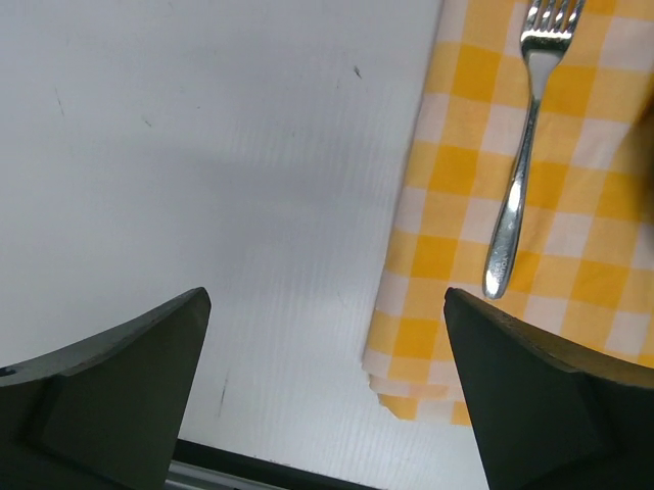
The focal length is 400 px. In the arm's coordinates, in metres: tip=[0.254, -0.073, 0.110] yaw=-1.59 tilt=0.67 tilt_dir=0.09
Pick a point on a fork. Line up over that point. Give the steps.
Fork: pixel (553, 19)
Going straight down, the gripper lands at: (340, 245)
Offset right in the picture ≈ 0.110 m
Offset up in the picture ≈ 0.120 m
Picture right, in the arm's axes = (cos(yaw), sin(yaw)) = (cos(-1.59), sin(-1.59)) = (-0.019, -1.000)
Picture up, in the arm's axes = (-sin(yaw), cos(yaw)) = (1.000, -0.019)
Move = offset right × picture right + offset up × picture up = 0.110 × (-0.019, -1.000) + 0.120 × (1.000, -0.019) = (0.118, -0.112) m
New position = tip + move = (0.254, -0.073) + (0.118, -0.112) = (0.372, -0.185) m
Length of the move = √(0.118² + (-0.112)²) = 0.163 m
Lined up to begin with (within 0.02 m)? 0.163 ≥ 0.02, so no
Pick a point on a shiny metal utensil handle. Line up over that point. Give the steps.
Shiny metal utensil handle: pixel (503, 250)
Going straight down, the gripper lands at: (340, 245)
Offset right in the picture ≈ 0.094 m
Offset up in the picture ≈ -0.001 m
Picture right, in the arm's axes = (cos(yaw), sin(yaw)) = (cos(-1.59), sin(-1.59)) = (-0.019, -1.000)
Picture up, in the arm's axes = (-sin(yaw), cos(yaw)) = (1.000, -0.019)
Move = offset right × picture right + offset up × picture up = 0.094 × (-0.019, -1.000) + (-0.001) × (1.000, -0.019) = (-0.003, -0.094) m
New position = tip + move = (0.254, -0.073) + (-0.003, -0.094) = (0.251, -0.167) m
Length of the move = √((-0.003)² + (-0.094)²) = 0.094 m
Lined up to begin with (within 0.02 m)? 0.094 ≥ 0.02, so no
